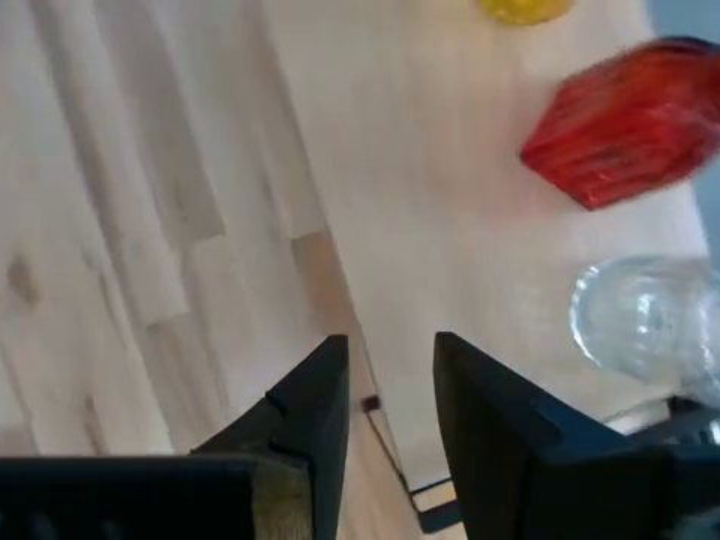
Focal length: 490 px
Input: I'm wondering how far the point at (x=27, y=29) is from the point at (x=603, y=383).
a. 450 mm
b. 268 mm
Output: a
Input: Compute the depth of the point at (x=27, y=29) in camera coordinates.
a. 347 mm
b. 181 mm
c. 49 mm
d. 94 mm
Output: a
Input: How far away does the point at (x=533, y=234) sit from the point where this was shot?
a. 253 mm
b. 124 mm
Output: a
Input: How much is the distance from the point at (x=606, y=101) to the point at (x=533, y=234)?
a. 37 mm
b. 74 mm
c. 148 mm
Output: b
